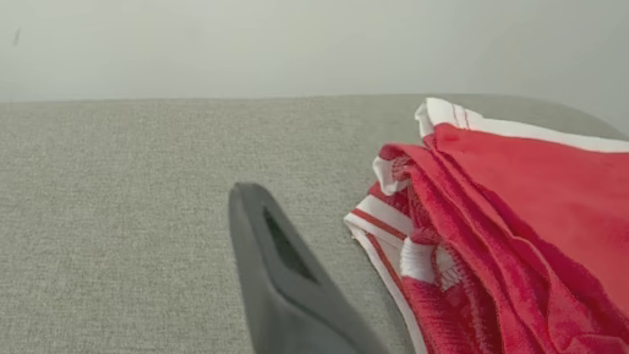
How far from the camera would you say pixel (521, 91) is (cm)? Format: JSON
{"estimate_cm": 70.7}
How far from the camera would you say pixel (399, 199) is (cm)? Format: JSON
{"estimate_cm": 32.2}
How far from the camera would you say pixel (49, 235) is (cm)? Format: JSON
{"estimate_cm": 29.0}
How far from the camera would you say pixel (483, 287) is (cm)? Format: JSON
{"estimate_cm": 24.0}
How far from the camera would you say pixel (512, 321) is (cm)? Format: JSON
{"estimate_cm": 21.0}
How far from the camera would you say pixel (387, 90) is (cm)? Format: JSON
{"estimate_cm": 67.4}
